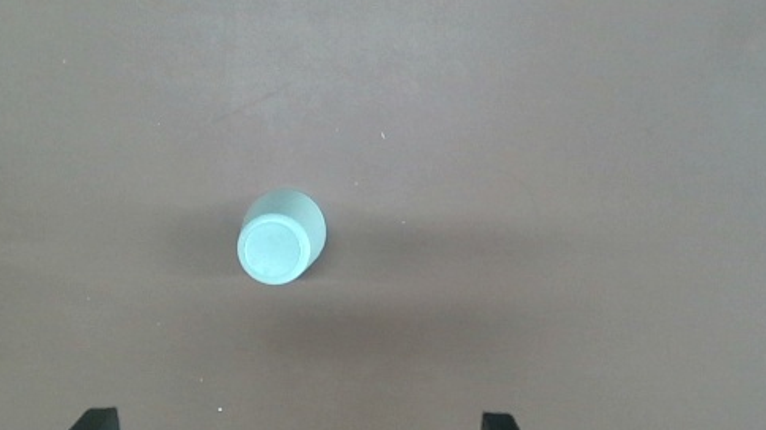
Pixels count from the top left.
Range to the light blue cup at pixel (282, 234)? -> around 47 cm
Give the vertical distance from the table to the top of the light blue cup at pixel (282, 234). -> around 8 cm
